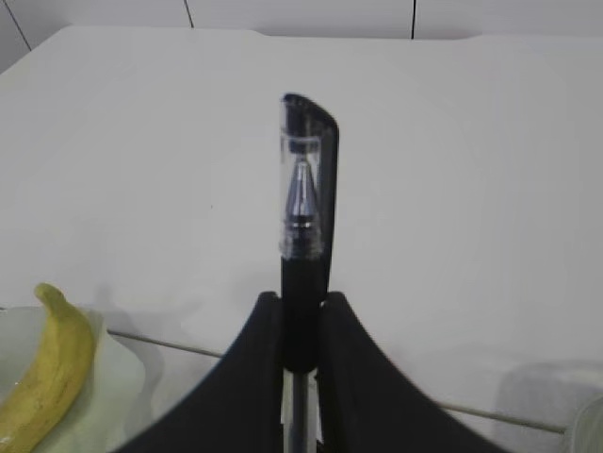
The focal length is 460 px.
Q: I'd like the distance from the camera to the black capped pen at pixel (304, 198). Use metres.
A: Approximately 0.105 m.
Q: I'd like the distance from the camera to the point at (220, 117). Use metres.
A: Approximately 0.651 m.
Q: I'd like the distance from the camera to the point at (577, 82). Use metres.
A: Approximately 0.612 m.
Q: I'd like the distance from the camera to the banana at pixel (47, 377). Use metres.
A: Approximately 0.345 m.
Q: I'd like the distance from the camera to the point at (372, 262). Use metres.
A: Approximately 0.447 m.
